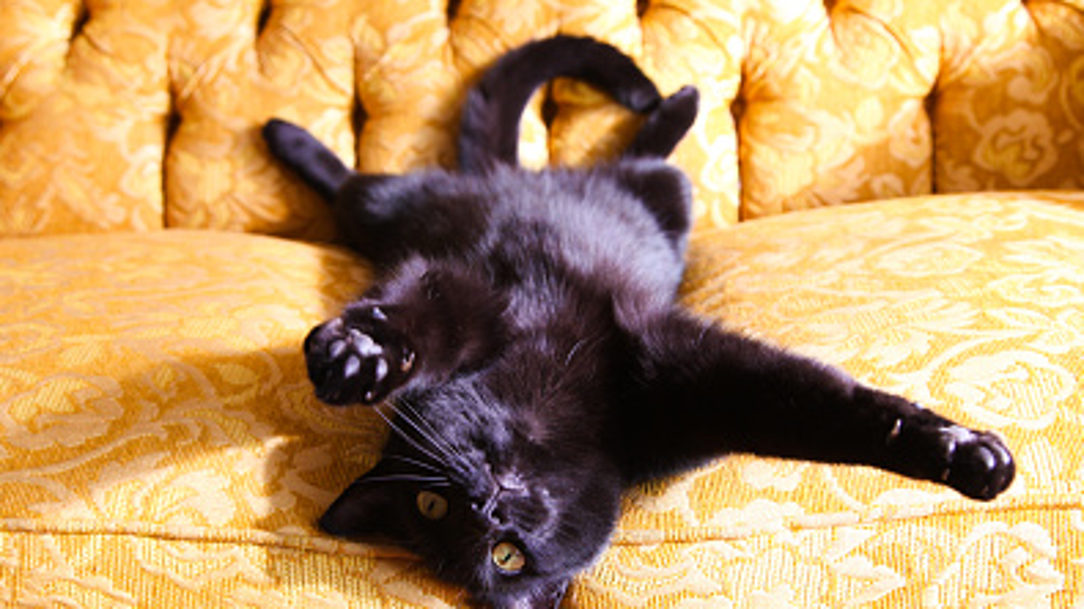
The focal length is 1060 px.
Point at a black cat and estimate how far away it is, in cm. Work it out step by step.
Pixel: (561, 349)
Opposite edges: (264, 135), (989, 497)
Apparent size = sqrt((989 - 264)**2 + (497 - 135)**2) = 810 px
Physical size ~ 43.0 cm
Depth = focal length * physical size / apparent size = 1060 * 43.0 / 810 = 56.3 cm
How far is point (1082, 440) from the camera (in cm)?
49.2
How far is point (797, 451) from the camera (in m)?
0.51
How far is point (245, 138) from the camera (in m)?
0.85
